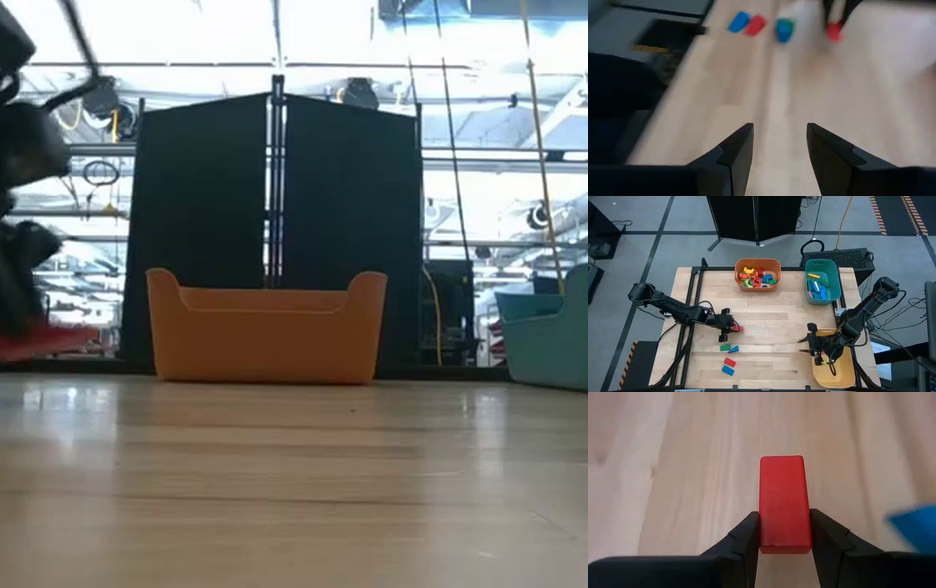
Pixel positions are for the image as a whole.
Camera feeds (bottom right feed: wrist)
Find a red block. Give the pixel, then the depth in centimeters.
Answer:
(784,503), 9.8 centimeters

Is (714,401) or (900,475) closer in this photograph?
(900,475)

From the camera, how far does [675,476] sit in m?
0.156

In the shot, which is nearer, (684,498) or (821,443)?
(684,498)

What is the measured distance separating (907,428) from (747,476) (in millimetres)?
172

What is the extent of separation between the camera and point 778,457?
0.112 metres

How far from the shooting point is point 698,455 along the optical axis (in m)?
0.163

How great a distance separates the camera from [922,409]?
18.6 centimetres

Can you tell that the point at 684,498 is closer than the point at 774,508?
No

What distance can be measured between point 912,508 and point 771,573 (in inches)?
5.26

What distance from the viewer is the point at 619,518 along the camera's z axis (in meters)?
0.143

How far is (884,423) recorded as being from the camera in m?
0.180

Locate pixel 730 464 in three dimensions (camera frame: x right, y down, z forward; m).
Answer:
(-0.030, -0.025, 0.161)

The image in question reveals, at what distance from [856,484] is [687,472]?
152 mm

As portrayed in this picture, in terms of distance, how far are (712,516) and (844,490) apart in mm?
116

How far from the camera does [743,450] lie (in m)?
0.166

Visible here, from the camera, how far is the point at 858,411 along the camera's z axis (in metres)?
0.183

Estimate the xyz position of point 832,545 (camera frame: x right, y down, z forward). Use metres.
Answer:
(0.026, 0.020, 0.067)
